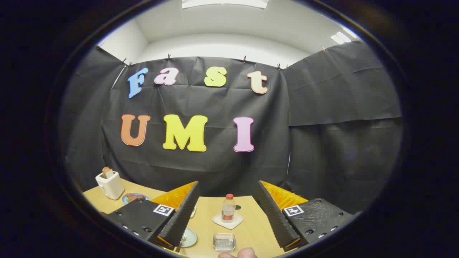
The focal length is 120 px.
[request] Camera-to-point at x=222, y=126 range (centimetres)?
[reply] 84.8 cm.
[request] How far does the point at x=258, y=148 lie from the point of view of this shot (centimetres)?
[reply] 89.7 cm.
[request] distance from camera to the point at x=291, y=72 (centimetres)?
[reply] 92.7 cm.
[request] Determine whether the point at x=238, y=187 or the point at x=262, y=74 is closer to the camera.
[reply] The point at x=238, y=187.
[request] Tell which is farther away: the point at x=167, y=128 or the point at x=271, y=147.
[reply] The point at x=271, y=147.
[request] If I drew a straight line from the point at x=291, y=72 to the point at x=167, y=128, how long would it be (centimetres)?
[reply] 129.8 cm.
[request] Please give distance of the point at x=271, y=147 from the point at x=222, y=126. Answer in centimetres.
[reply] 43.3 cm.
[request] How far is the point at x=258, y=148 to the point at x=262, y=74 (centimetres)?
[reply] 81.1 cm.
